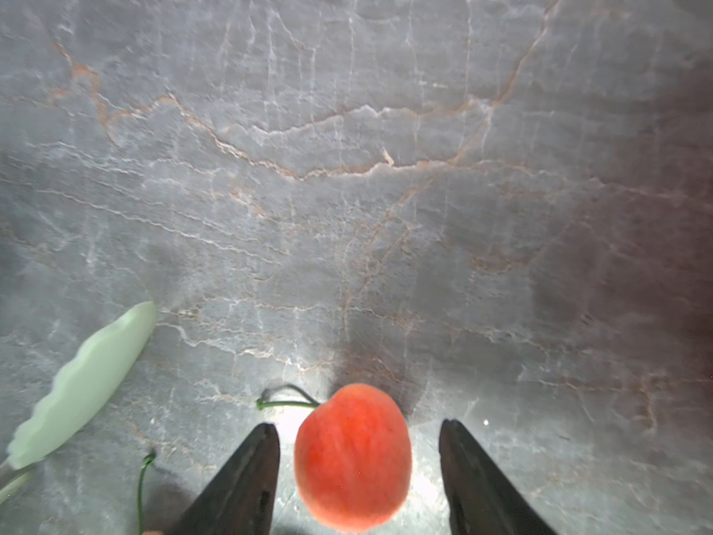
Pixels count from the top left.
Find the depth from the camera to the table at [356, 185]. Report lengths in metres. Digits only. 0.124
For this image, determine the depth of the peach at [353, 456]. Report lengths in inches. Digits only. 3.6
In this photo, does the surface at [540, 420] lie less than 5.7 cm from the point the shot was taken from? nope
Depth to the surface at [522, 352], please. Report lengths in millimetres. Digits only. 117
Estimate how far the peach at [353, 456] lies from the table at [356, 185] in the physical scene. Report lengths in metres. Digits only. 0.091
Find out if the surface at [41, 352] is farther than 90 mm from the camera yep
